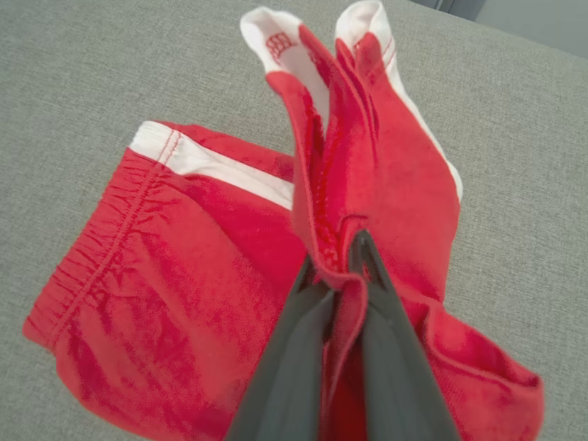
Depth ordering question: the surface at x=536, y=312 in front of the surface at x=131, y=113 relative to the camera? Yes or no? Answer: yes
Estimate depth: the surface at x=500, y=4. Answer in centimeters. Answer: 50.1
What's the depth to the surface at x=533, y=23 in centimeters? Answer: 50.4
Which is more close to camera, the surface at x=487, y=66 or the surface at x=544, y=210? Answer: surface at x=544, y=210
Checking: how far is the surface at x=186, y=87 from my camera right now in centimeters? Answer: 23.3
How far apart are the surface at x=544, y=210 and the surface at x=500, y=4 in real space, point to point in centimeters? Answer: 47.2
